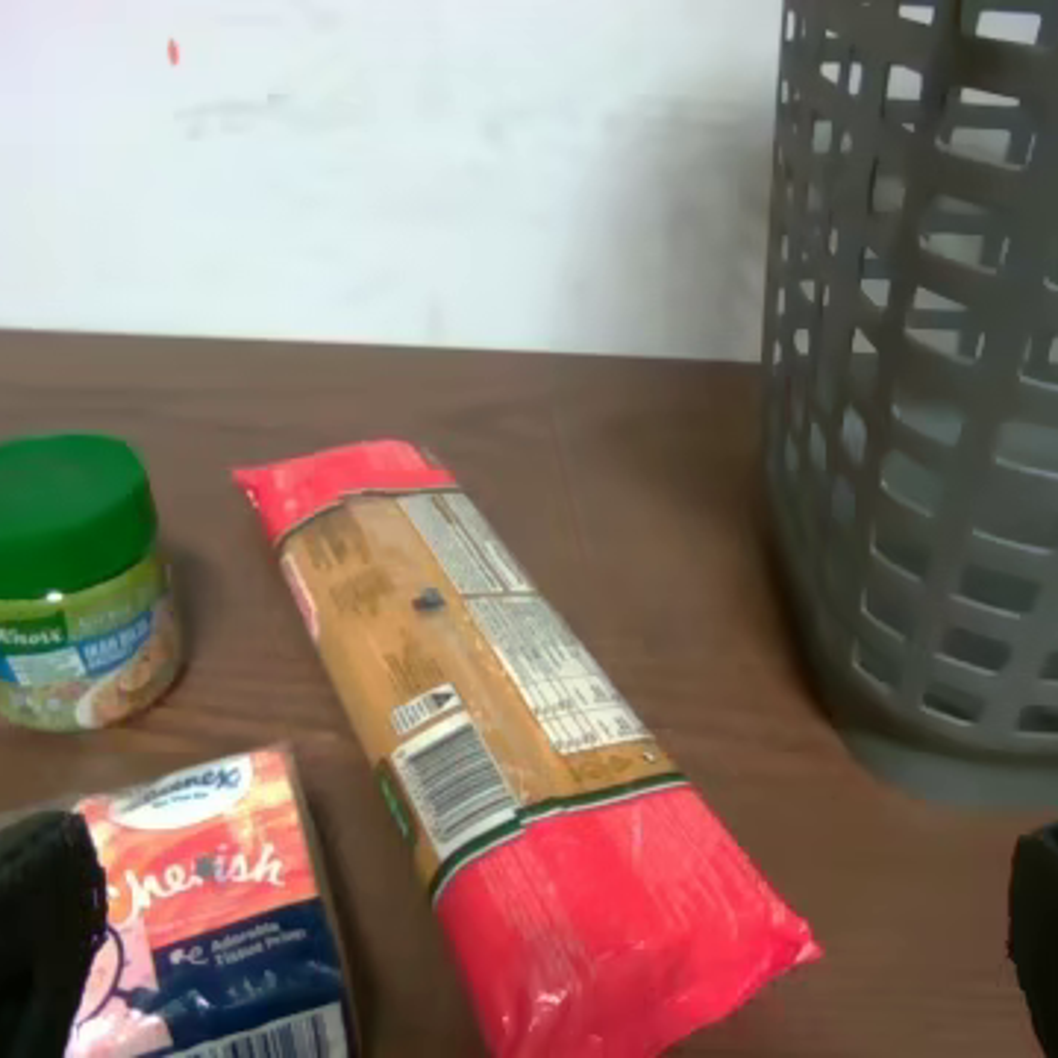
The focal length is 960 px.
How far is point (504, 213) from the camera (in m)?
0.572
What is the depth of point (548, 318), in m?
0.608
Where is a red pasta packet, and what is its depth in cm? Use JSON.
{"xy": [618, 921], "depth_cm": 24.0}
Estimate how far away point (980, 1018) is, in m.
0.255
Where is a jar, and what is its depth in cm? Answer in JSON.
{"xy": [36, 504], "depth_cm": 29.1}
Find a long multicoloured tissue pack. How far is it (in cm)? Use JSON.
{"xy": [218, 971], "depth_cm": 20.1}
